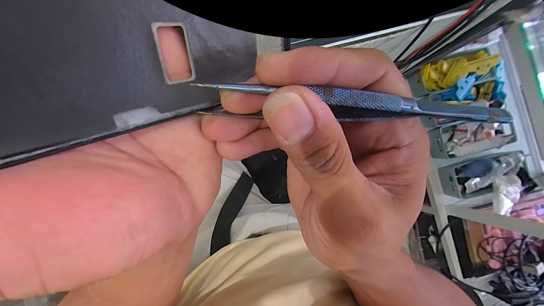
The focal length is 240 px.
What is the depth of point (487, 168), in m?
0.66
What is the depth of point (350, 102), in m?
0.09
